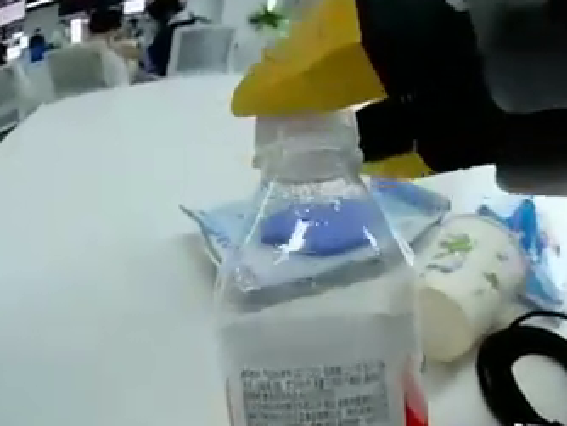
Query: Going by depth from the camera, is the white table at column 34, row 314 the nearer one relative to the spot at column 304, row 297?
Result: no
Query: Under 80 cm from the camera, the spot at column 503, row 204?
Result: yes
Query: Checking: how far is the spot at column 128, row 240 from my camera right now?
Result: Looks like 28.4 cm.
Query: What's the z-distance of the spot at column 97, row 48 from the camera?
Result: About 179.4 cm from the camera.
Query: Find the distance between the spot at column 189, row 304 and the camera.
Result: 22.4 cm.
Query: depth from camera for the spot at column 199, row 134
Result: The camera is 51.2 cm from the spot at column 199, row 134.
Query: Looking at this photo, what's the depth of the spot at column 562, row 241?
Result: Approximately 33.2 cm.
